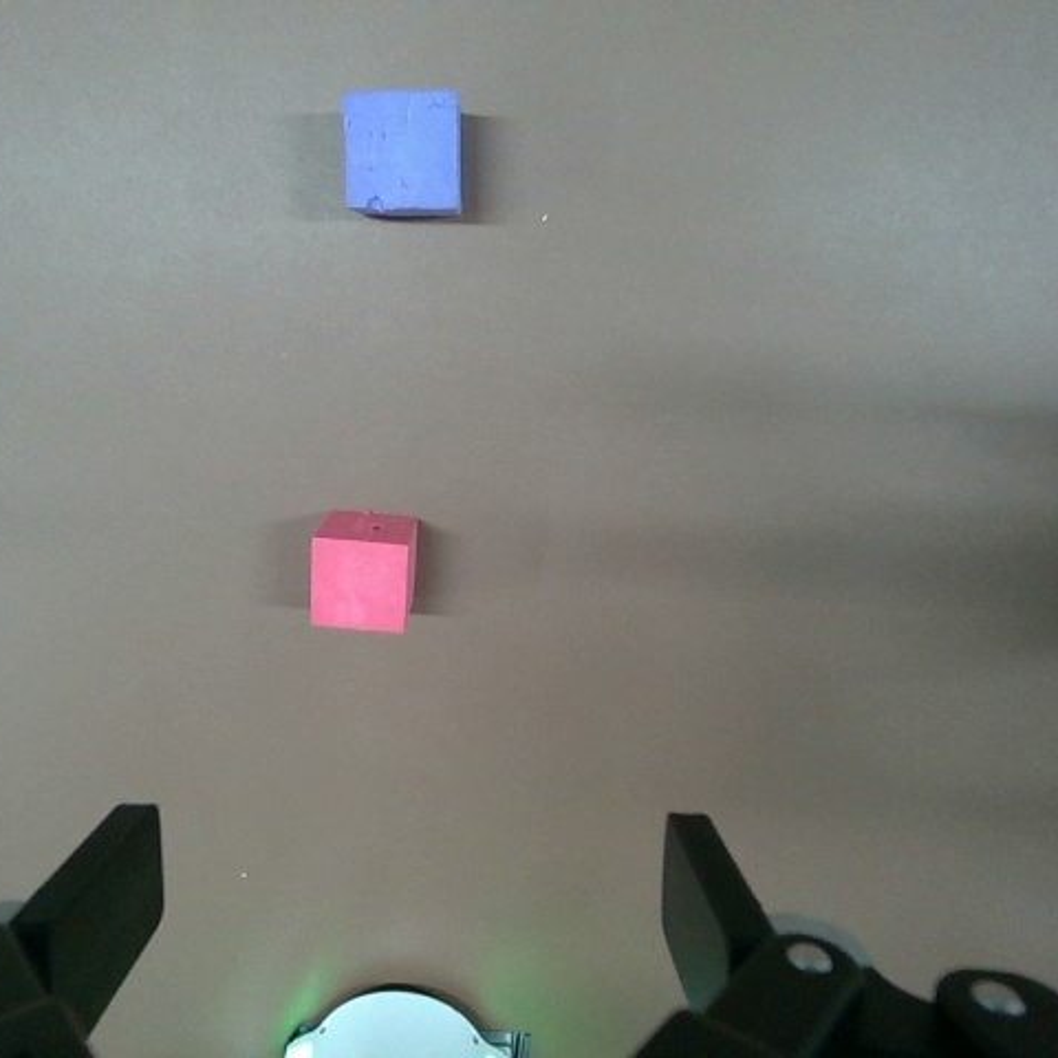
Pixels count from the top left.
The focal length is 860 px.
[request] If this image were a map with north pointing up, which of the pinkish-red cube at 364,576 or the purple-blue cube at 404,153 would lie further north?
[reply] the purple-blue cube
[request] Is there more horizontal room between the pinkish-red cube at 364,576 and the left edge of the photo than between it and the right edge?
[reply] no
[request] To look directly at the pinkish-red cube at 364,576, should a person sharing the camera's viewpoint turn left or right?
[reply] left
